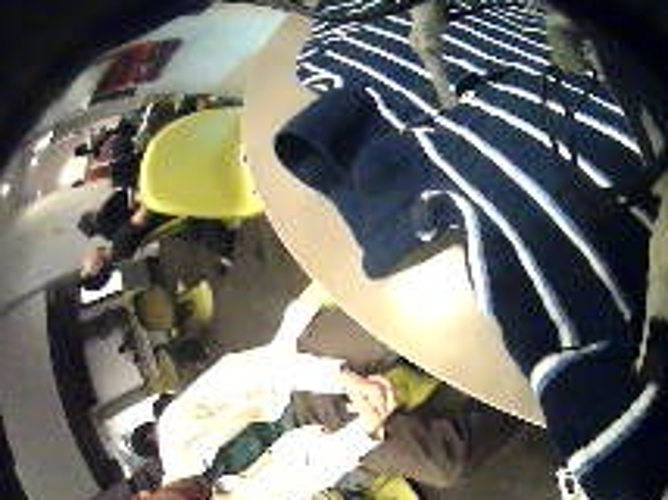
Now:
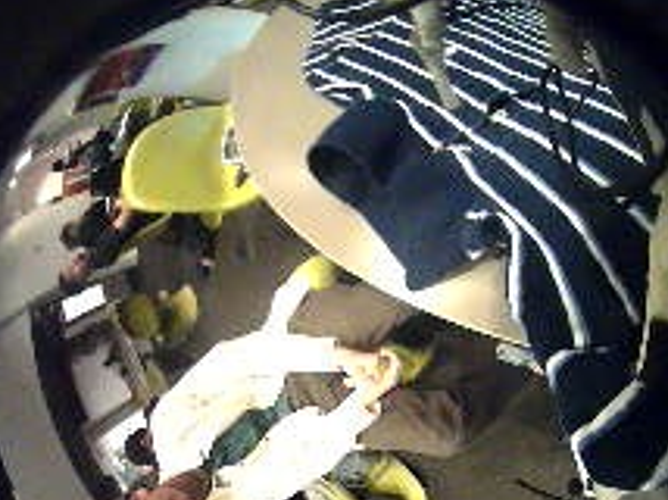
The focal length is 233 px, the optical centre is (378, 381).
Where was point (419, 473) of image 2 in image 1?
[420, 489]
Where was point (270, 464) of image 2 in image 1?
[271, 475]
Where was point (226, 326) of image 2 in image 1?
[240, 324]
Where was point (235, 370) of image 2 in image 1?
[243, 384]
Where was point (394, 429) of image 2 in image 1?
[396, 455]
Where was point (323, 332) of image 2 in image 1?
[330, 354]
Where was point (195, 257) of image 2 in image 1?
[213, 255]
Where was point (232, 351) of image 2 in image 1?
[241, 363]
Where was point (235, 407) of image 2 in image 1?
[241, 419]
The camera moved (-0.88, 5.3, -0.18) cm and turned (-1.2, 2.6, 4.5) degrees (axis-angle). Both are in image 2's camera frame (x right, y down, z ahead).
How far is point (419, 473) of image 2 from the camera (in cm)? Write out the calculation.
Match in image 1: (420, 489)
Lens distortion: too large to triangulate
Estimated depth ~ 144.9 cm
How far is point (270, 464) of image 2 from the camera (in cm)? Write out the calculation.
Match in image 1: (271, 475)
Lens distortion: too large to triangulate
Estimated depth ~ 60.0 cm
